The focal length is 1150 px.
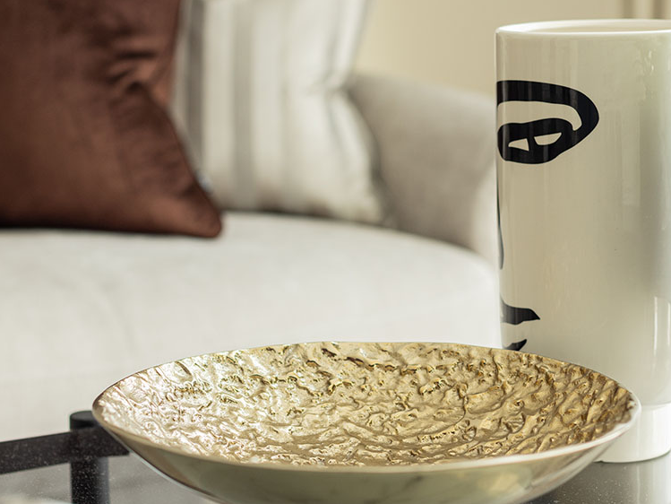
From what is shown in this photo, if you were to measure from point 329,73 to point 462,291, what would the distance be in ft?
1.56

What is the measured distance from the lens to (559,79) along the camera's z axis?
74 cm

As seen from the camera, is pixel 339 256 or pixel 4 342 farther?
pixel 339 256

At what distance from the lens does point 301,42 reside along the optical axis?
5.80 ft

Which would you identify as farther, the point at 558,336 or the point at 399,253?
the point at 399,253

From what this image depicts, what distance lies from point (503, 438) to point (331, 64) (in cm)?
117

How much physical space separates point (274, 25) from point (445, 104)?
290mm

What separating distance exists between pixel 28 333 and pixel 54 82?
44 cm

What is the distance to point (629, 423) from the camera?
1.97 ft

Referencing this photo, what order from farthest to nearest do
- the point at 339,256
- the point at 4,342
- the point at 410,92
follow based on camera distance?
the point at 410,92 > the point at 339,256 > the point at 4,342

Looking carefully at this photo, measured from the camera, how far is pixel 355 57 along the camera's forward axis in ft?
6.02

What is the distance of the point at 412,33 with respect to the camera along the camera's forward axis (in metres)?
3.02

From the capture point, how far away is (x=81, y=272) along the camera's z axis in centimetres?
142

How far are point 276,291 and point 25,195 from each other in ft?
1.36

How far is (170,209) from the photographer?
1.58 metres

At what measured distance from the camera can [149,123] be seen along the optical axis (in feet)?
5.28

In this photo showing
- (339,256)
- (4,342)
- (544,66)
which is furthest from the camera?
(339,256)

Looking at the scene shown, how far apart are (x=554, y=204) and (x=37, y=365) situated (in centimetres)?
72

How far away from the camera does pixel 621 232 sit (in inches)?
29.5

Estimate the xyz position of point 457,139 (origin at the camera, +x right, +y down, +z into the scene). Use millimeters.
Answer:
(176, -163, 1652)

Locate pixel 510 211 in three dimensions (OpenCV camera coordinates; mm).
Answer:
(121, -28, 793)

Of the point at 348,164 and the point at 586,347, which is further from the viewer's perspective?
the point at 348,164

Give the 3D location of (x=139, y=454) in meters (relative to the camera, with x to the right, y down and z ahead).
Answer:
(-0.10, 0.10, 0.59)
